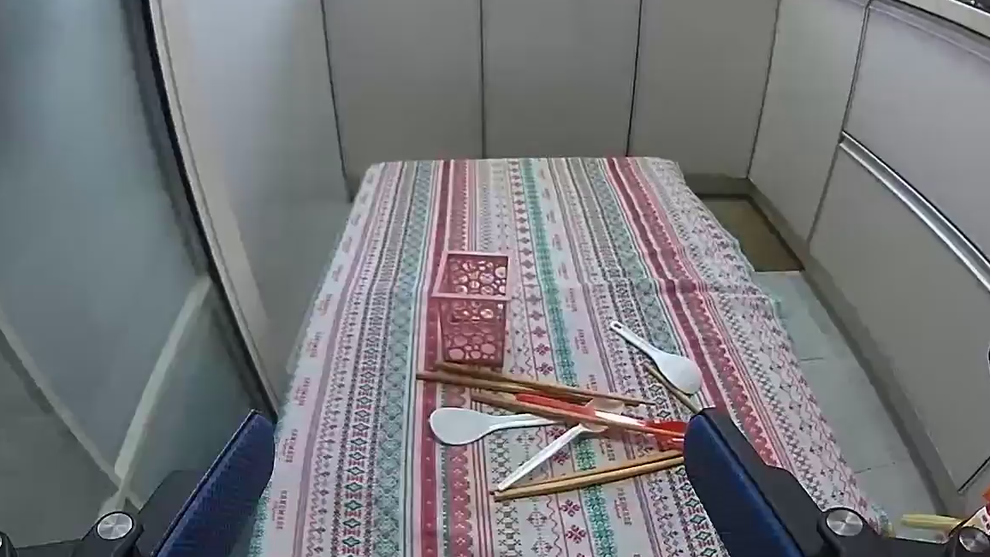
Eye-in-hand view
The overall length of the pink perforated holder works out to 123 millimeters.
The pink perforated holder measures 76 millimeters across.
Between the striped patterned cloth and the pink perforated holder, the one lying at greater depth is the pink perforated holder.
